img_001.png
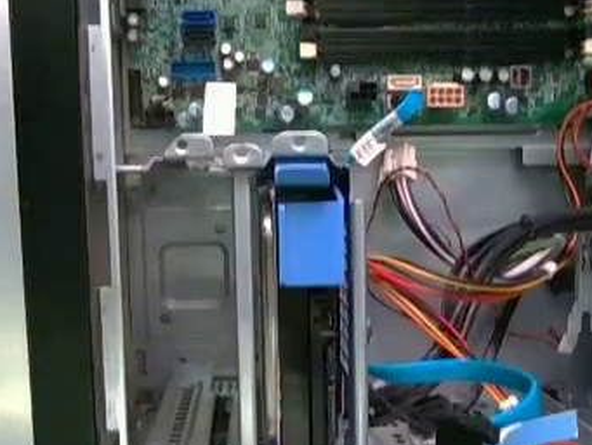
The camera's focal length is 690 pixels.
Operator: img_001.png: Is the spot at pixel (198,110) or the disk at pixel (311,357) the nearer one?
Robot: the disk at pixel (311,357)
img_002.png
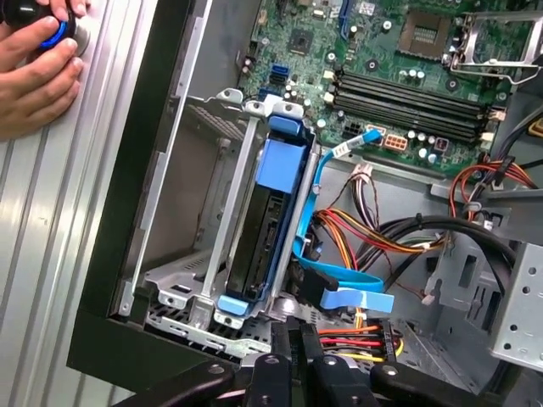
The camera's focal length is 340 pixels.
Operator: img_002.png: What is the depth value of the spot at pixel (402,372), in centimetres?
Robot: 10.5 centimetres
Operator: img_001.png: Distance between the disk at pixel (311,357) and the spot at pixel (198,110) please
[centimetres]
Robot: 17.1 centimetres
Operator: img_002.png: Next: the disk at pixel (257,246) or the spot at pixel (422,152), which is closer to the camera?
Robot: the disk at pixel (257,246)
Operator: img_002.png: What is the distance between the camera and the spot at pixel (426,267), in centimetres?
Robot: 33.3 centimetres
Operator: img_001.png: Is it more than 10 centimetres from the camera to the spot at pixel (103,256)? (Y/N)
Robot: Y
